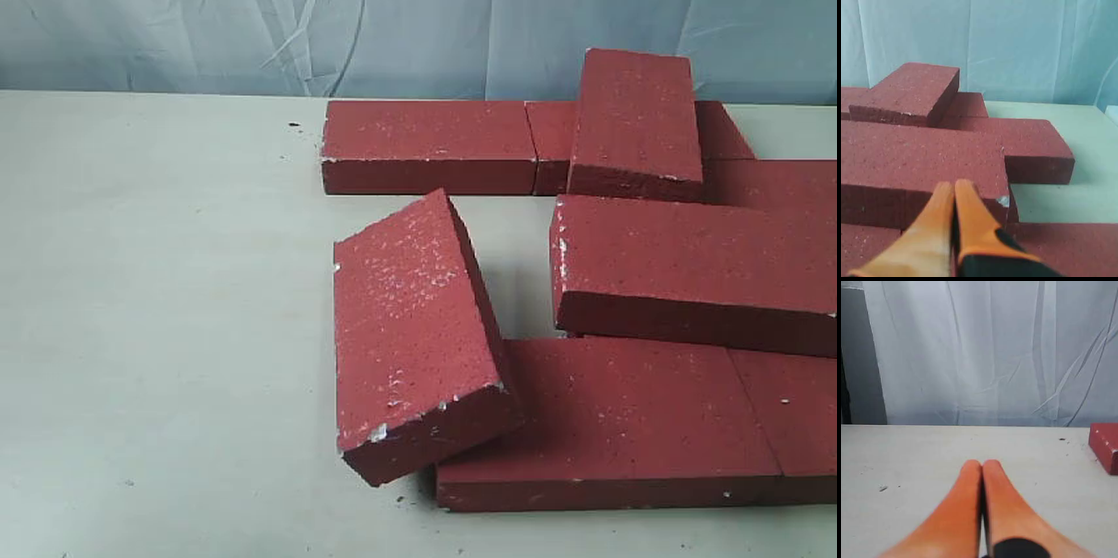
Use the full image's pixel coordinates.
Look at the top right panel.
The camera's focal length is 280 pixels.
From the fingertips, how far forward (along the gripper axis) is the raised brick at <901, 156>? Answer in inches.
I'd say 6.7 in.

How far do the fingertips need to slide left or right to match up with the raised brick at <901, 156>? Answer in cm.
Approximately 5.7 cm to the left.

